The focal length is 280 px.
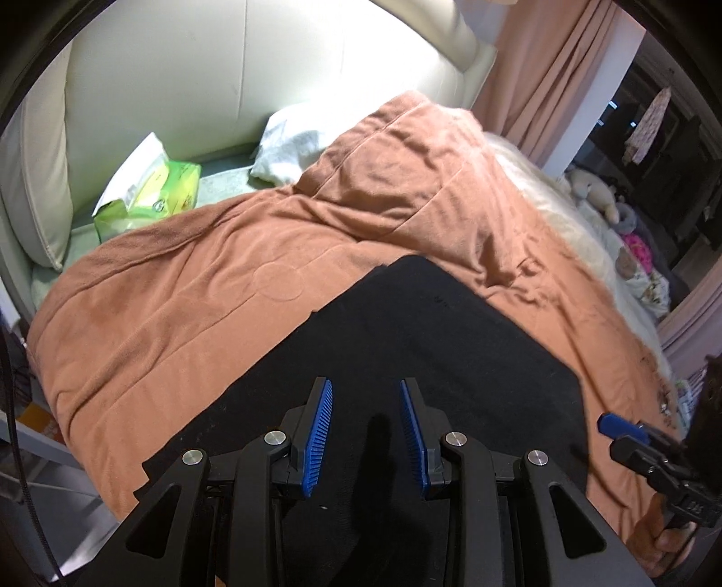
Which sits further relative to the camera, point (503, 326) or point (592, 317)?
point (592, 317)

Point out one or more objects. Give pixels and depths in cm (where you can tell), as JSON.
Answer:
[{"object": "smooth cream padded headboard", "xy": [203, 77]}, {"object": "plush toy", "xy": [596, 190]}, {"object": "orange blanket", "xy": [190, 289], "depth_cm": 22.2}, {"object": "white crumpled pillow", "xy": [289, 145], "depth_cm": 35.1}]

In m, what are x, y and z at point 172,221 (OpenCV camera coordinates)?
(-0.183, -0.090, 0.214)

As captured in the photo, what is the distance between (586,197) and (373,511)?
1.791m

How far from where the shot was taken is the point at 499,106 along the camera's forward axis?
1021 mm

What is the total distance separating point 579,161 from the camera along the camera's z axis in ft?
4.307

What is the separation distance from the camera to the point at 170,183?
0.763ft

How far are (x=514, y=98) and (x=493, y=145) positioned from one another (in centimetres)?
56.4

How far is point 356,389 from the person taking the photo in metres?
0.151

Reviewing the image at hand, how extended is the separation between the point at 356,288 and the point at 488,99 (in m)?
1.563

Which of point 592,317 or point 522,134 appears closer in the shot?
point 592,317

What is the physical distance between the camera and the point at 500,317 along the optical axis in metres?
0.230

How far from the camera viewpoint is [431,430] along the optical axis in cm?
8.1

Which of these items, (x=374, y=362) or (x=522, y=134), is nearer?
(x=374, y=362)

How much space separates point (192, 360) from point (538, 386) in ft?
0.931

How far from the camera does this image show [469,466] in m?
0.063

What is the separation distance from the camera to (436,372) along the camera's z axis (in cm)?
17.3

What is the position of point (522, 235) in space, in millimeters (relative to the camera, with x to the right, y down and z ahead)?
(348, -170, 514)
